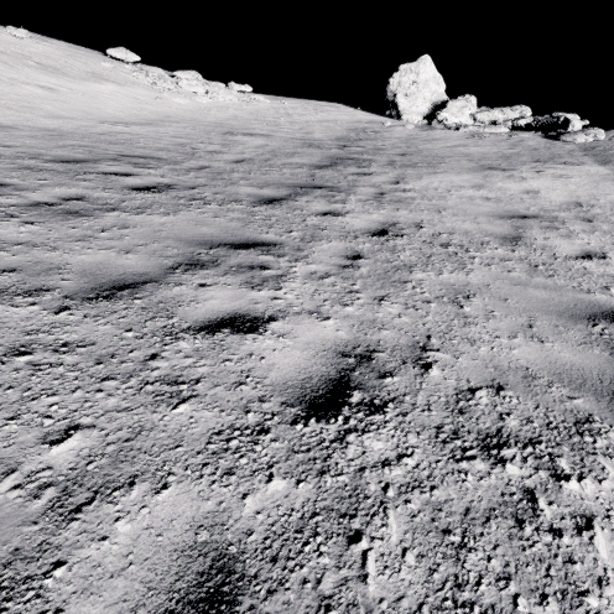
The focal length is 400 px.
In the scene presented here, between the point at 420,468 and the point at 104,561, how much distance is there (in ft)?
4.88

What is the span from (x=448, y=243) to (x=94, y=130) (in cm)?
1064

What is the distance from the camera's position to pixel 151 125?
43.0ft

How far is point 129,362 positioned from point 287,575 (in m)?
1.63

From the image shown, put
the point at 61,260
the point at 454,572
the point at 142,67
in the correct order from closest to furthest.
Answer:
the point at 454,572 < the point at 61,260 < the point at 142,67

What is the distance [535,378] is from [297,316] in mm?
1903

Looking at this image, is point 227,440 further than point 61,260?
No

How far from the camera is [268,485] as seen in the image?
190 centimetres

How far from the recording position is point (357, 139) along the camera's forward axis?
50.7 ft

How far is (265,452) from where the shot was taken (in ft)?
6.81

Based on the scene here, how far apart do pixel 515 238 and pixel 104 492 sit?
22.0 ft

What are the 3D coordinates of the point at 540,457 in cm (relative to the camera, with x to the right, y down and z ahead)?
(132, 85, 226)

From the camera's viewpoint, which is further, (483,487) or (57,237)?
(57,237)

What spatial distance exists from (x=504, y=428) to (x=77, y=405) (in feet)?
8.19

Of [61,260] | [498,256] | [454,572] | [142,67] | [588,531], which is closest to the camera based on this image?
[454,572]

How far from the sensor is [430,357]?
10.1 ft

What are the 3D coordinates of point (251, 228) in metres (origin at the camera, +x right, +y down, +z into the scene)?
(-0.77, -1.11, 5.55)

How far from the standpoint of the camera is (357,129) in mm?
17269

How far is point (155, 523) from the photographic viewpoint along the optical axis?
65.8 inches

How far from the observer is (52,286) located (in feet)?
10.9

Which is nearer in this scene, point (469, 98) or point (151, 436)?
point (151, 436)

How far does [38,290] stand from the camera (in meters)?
3.23

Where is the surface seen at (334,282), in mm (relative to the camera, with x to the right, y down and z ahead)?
(295, -260, 4184)
